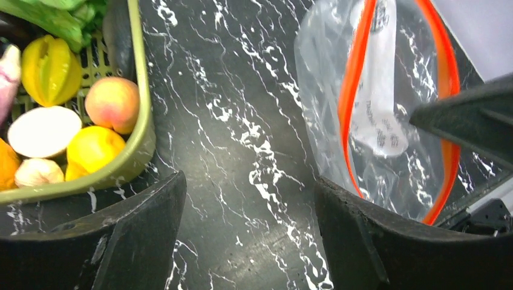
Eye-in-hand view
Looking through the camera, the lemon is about 11.6 inches away.
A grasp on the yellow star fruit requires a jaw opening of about 2.9 inches.
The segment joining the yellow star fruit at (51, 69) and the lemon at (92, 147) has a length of 5.2 inches.
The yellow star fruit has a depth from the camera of 13.1 inches.
